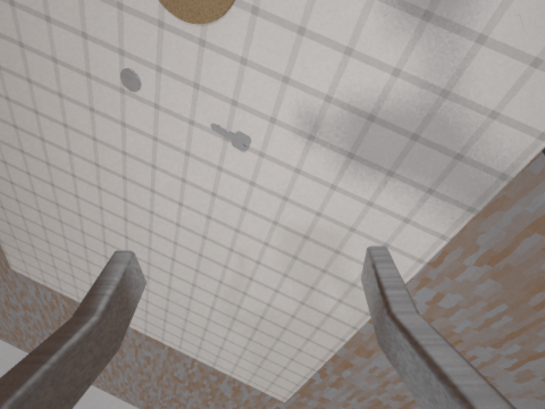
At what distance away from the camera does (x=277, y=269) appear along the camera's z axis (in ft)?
1.429

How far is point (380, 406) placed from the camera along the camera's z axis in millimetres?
1954

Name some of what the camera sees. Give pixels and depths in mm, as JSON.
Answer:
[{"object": "key", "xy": [235, 138], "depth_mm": 329}, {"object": "coin", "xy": [131, 80], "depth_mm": 331}]

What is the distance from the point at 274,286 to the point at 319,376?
1.812 meters

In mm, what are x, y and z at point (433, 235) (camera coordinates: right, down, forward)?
(164, 32, 325)

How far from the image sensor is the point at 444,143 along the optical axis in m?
0.269

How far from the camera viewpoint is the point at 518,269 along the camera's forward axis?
1.096 metres

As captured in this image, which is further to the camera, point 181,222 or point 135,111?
point 181,222

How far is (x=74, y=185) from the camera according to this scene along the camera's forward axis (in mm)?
471

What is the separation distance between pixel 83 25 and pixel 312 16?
0.740 feet

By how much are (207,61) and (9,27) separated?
0.748ft

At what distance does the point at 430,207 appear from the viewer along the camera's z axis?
0.307 meters

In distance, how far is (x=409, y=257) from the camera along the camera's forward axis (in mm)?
351

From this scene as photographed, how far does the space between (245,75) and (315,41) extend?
2.72 inches

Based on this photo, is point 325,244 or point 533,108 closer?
point 533,108

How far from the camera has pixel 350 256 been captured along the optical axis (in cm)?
37.8

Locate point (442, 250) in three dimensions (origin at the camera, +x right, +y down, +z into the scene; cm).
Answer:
(61.5, 16.7, 115.1)

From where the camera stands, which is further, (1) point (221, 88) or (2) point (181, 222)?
(2) point (181, 222)
